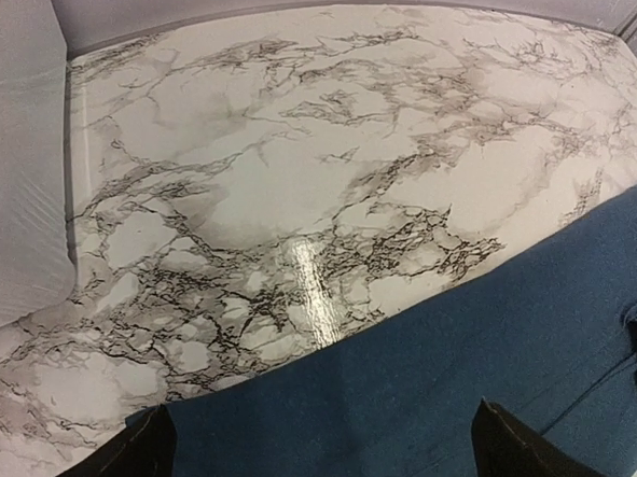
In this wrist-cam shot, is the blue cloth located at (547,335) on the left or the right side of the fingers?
right
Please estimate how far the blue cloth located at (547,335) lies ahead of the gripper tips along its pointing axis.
5.3 inches
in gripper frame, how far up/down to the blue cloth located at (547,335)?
down: 3.4 inches
